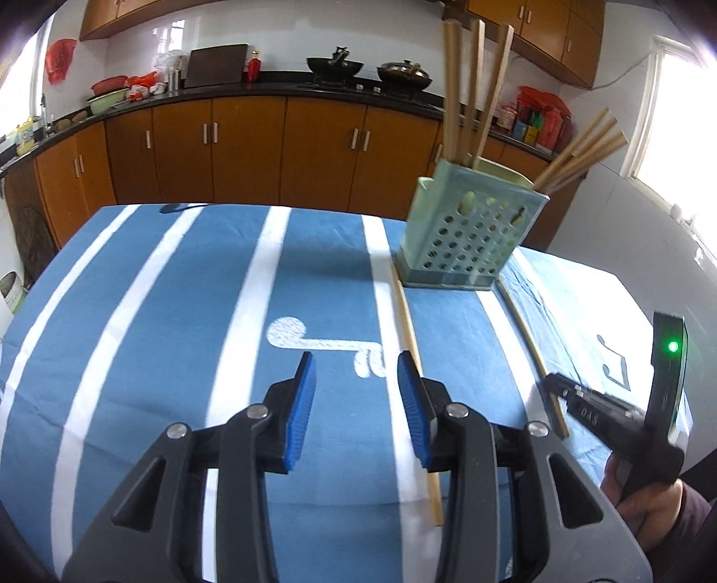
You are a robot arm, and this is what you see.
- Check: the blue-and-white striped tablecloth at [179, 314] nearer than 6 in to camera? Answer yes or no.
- no
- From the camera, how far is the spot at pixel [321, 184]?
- 54.3 in
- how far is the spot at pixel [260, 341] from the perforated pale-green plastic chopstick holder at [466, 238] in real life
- 8.7 in
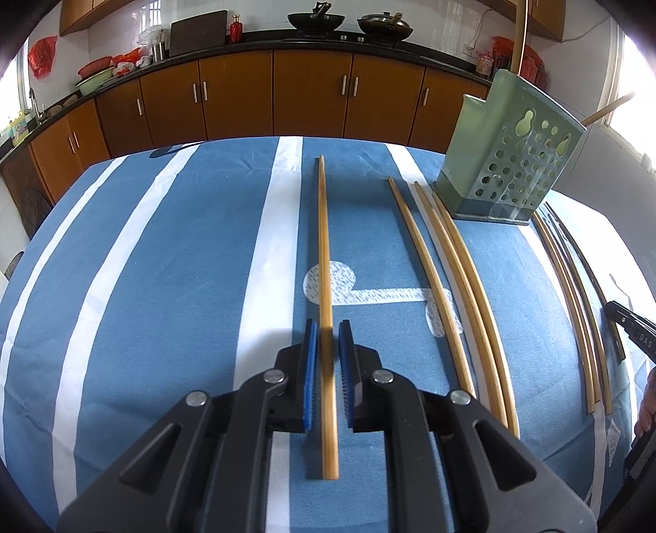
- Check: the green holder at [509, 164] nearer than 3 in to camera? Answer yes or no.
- no
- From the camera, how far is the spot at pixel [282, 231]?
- 7.0 in
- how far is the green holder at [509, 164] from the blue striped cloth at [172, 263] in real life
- 11.0 in
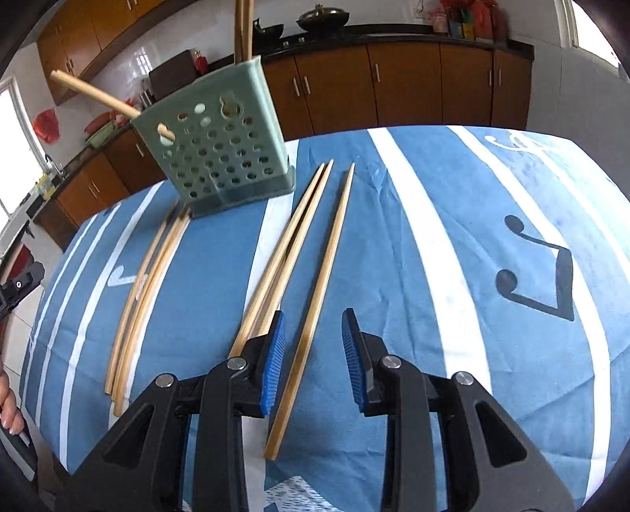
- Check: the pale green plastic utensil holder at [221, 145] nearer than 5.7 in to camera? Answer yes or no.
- no
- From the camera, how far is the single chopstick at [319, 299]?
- 6.4 in
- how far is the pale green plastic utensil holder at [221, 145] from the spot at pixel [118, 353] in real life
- 9.0 in
